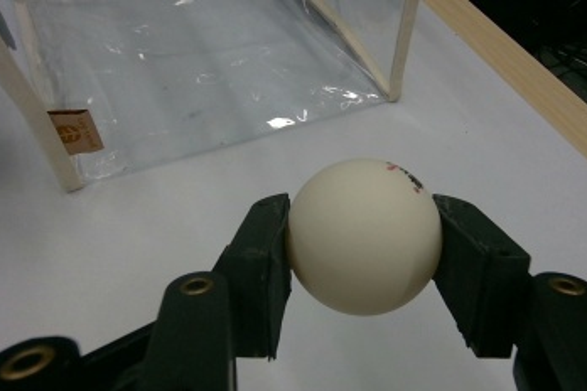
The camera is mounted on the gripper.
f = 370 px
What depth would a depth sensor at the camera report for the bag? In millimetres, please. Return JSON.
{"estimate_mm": 291}

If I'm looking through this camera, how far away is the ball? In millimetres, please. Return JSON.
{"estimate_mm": 78}

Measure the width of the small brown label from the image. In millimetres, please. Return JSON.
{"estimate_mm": 20}

